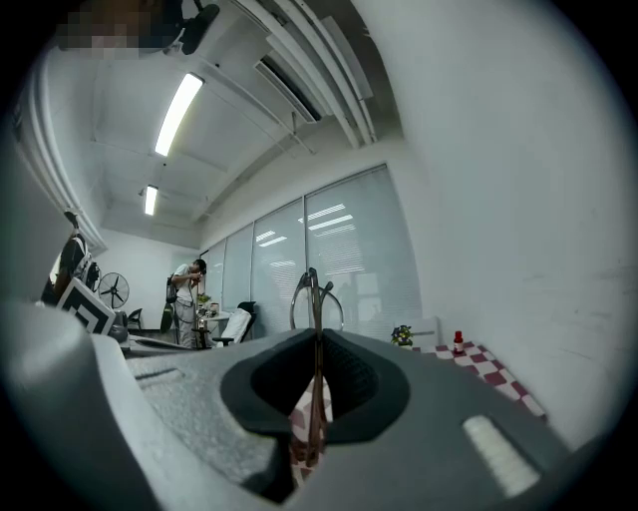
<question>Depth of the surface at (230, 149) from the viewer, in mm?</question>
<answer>2063 mm</answer>
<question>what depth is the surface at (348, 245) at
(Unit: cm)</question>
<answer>147 cm</answer>
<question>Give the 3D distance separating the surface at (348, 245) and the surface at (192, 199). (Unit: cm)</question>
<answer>411 cm</answer>
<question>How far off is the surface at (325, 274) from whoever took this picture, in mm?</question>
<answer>1542 mm</answer>
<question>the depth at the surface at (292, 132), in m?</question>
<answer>1.59 m</answer>
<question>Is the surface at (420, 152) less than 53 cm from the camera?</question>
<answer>no</answer>
